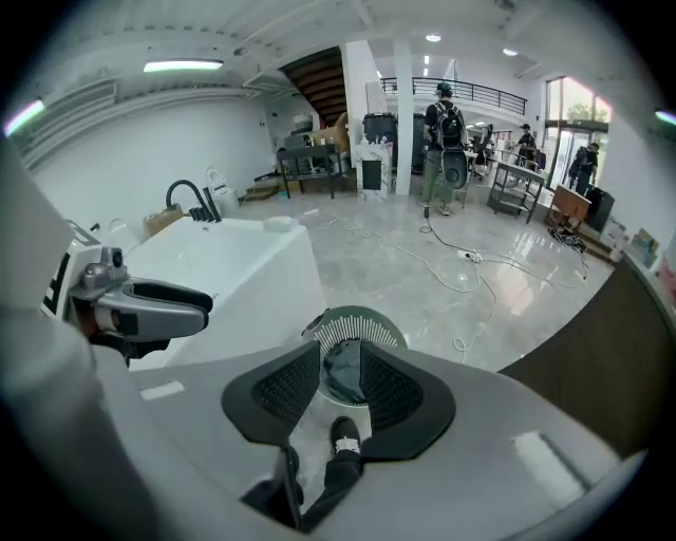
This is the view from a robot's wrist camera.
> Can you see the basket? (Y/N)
Y
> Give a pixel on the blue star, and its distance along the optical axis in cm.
I can't answer that: there isn't a blue star in the photo.
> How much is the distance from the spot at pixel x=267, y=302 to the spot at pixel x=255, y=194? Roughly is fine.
About 342 cm apart.
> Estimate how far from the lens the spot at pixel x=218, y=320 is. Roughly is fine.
About 29 cm from the camera.
